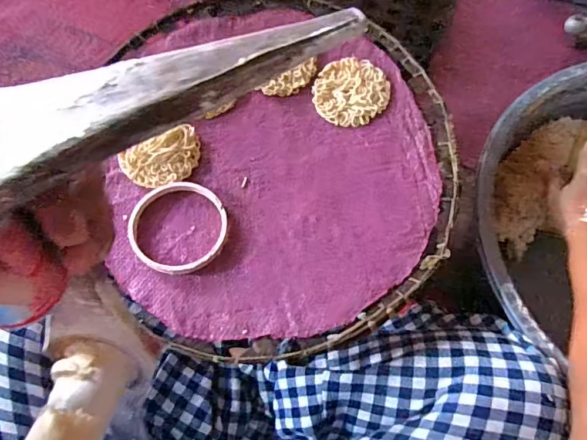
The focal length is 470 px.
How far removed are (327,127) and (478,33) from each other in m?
0.538

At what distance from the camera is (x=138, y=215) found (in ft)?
1.432

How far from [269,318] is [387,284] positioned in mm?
111

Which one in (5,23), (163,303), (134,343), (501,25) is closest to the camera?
(134,343)

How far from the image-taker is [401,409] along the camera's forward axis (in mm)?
432

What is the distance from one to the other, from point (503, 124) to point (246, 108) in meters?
0.287

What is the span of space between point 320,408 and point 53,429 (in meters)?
0.278

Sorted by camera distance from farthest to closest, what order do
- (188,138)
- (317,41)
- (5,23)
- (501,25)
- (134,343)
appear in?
(501,25)
(5,23)
(188,138)
(134,343)
(317,41)

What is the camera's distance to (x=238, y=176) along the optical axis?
1.516 feet

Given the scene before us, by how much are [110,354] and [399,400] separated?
288 millimetres

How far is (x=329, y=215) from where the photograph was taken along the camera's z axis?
45.3cm

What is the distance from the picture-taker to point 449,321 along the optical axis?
510 mm

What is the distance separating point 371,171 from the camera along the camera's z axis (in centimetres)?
46.5

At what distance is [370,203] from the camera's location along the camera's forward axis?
0.455 m

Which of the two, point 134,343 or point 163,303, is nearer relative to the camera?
point 134,343

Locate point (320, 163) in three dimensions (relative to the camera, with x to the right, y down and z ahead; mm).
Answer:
(27, -56, 470)

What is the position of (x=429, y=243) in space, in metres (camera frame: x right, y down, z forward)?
(0.126, 0.021, 0.437)

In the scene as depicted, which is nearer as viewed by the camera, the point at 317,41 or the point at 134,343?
the point at 317,41

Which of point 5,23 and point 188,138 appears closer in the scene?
point 188,138

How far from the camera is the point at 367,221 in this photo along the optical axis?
1.475 feet

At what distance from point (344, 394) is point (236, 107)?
30.5cm

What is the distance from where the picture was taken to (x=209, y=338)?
405 mm

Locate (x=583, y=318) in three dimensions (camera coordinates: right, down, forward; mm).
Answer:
(251, 85, 410)
